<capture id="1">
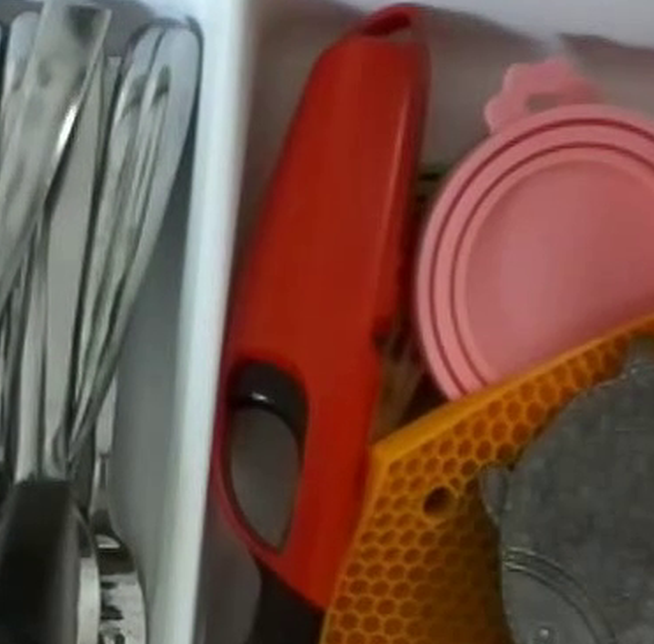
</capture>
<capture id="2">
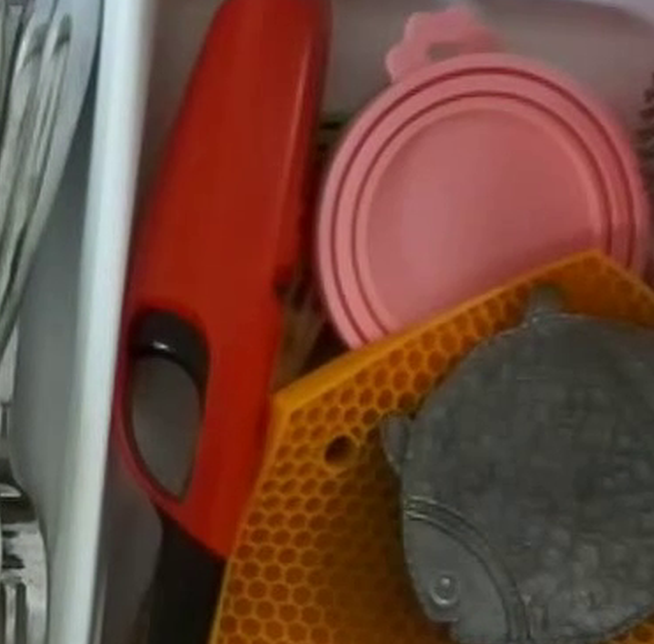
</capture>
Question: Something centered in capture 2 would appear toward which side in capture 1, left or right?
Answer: right

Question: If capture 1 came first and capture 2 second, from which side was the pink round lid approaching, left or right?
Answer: right

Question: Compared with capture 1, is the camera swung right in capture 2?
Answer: yes

